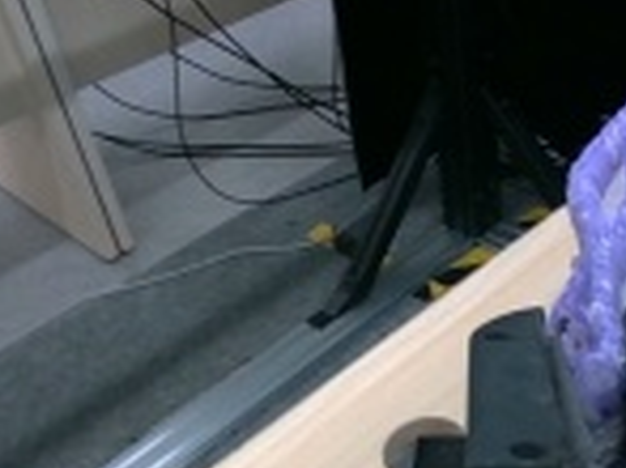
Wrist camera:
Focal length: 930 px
Q: Give me the range from the camera to the spot at pixel [487, 168]. Round it. Reply in plain English.
A: The range from the camera to the spot at pixel [487, 168] is 1.6 metres.
Q: Give me the range from the camera to the spot at pixel [530, 61]. Round it. Reply in plain English.
A: The range from the camera to the spot at pixel [530, 61] is 1.4 metres.
Q: Give me the range from the camera to the spot at pixel [266, 172]. Round it. Reply in plain English.
A: The range from the camera to the spot at pixel [266, 172] is 2.0 metres.
